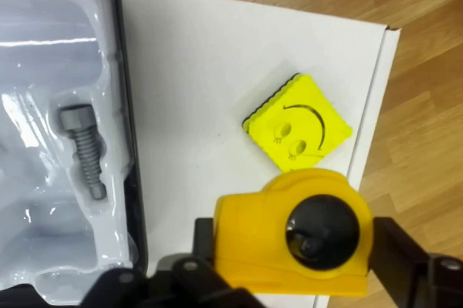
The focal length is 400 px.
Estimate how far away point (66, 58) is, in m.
0.227
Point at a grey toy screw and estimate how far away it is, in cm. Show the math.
Position in the image: (77, 116)
Opposite edges: (74, 106), (102, 198)
Span in pixels = √((102 − 74)² + (198 − 106)²) = 96 px
Physical span ≈ 5.3 cm
Depth = focal length × physical span ÷ span in pixels = 400 × 5.3 ÷ 96 = 22.1 cm
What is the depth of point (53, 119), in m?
0.214
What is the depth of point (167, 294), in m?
0.116
